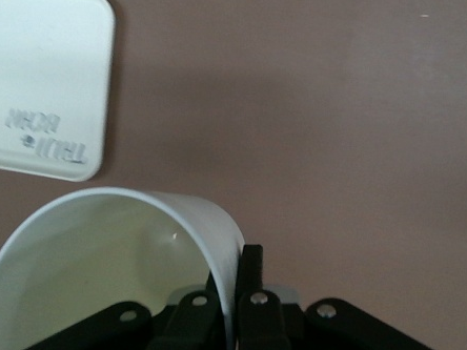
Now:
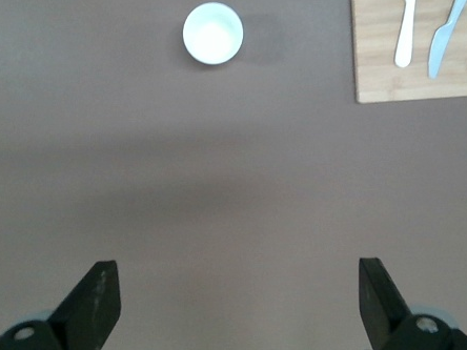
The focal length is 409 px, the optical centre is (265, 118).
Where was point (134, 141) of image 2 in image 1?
[280, 264]
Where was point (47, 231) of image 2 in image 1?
hidden
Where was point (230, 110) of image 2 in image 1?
[415, 257]
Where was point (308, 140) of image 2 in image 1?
out of view
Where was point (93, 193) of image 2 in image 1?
hidden
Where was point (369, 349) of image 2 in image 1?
on the gripper
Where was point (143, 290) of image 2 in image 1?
out of view
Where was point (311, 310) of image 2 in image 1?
out of view
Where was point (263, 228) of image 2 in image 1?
out of view
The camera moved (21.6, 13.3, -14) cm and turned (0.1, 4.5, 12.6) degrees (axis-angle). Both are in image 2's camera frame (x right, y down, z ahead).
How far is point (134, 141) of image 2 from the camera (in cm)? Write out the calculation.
In image 1: (280, 264)
Lens distortion: small
Without the rotation = (280, 264) rotated by (-0.1, -4.5, -12.6) degrees = (280, 261)
Disparity in x = 280 - 134 = 146 px
Pixels from centre = 280 - 265 = 15 px
Depth = (focal length * move right - pixels from centre * move ahead) / disparity = (409 * 21.6 - 15 * (-14)) / 146 = (8834.4 - (-210)) / 146 = 9044.4 / 146 = 61.9 cm
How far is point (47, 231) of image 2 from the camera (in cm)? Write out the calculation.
In image 1: hidden, so can't triangulate
Estimated depth ≈ 63.1 cm
